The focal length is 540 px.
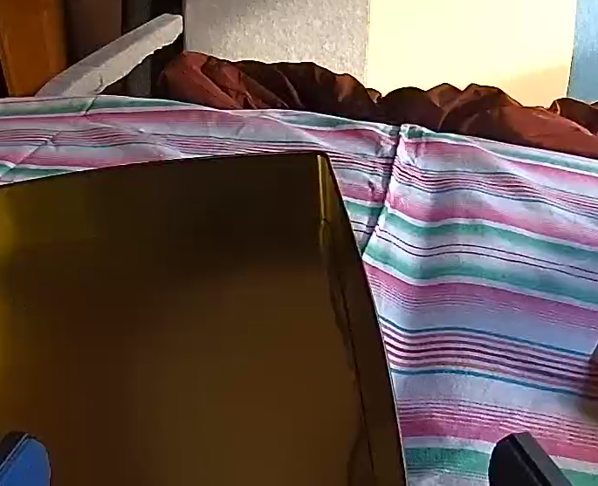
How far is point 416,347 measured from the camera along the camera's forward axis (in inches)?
10.99

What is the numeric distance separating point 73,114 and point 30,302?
32.2cm

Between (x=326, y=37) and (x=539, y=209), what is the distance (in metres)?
0.70

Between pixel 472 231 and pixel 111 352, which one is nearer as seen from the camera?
pixel 111 352

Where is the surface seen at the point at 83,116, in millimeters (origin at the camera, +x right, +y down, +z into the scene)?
(-237, -144, 551)

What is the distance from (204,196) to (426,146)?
0.21 metres

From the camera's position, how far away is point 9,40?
1.08m

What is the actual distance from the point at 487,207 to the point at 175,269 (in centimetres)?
22.3

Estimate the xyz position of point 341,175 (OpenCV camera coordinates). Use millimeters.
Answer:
(33, -52, 411)

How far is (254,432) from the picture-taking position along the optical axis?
0.763 ft

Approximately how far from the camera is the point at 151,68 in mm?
1076

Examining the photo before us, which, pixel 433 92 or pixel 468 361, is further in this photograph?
pixel 433 92

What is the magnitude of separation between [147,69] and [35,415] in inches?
38.15

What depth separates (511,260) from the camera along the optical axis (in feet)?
1.07

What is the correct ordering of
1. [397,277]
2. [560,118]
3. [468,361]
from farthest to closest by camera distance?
[560,118] → [397,277] → [468,361]

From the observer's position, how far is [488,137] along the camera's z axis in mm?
480

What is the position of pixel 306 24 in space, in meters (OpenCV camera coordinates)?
(0.019, -0.414, 0.958)

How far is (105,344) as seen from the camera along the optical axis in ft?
0.91

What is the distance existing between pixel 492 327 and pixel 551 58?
78.3 cm

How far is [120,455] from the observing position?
22.1 centimetres

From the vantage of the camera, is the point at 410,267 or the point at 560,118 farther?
the point at 560,118

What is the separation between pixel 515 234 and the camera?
1.143 feet

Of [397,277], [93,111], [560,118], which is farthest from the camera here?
[93,111]
